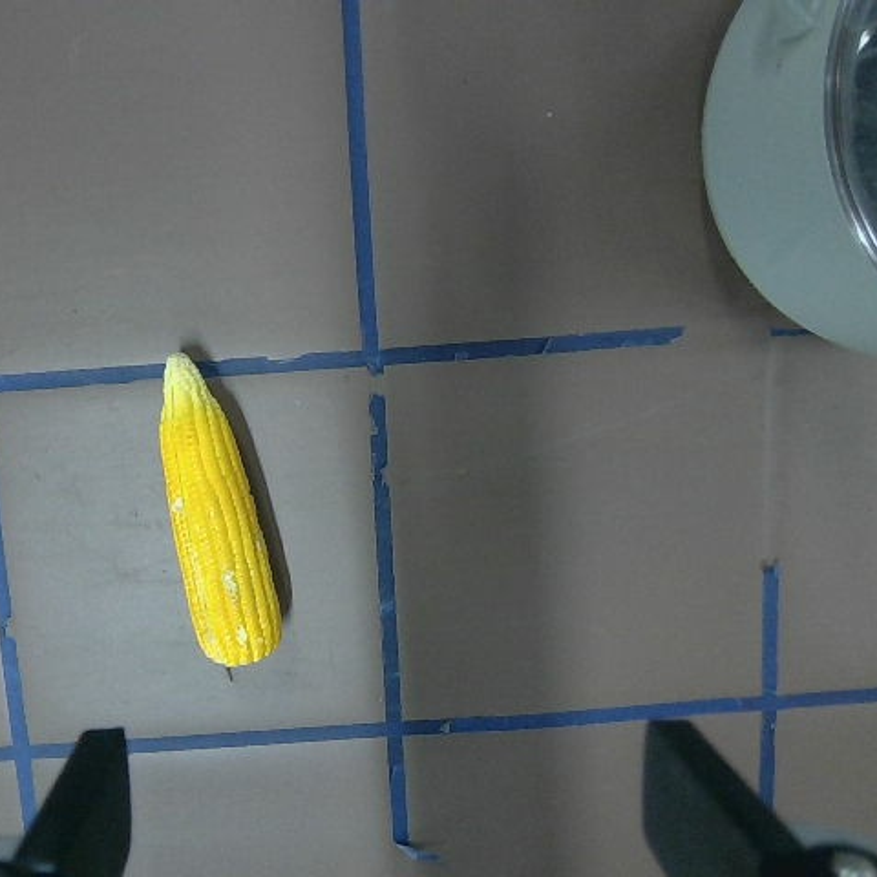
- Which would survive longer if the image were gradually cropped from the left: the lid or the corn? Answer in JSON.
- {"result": "the lid"}
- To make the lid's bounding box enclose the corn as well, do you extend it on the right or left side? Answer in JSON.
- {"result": "left"}
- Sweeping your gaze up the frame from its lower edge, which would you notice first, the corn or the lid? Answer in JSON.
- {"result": "the corn"}
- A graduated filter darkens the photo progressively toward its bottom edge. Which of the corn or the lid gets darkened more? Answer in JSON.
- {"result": "the corn"}
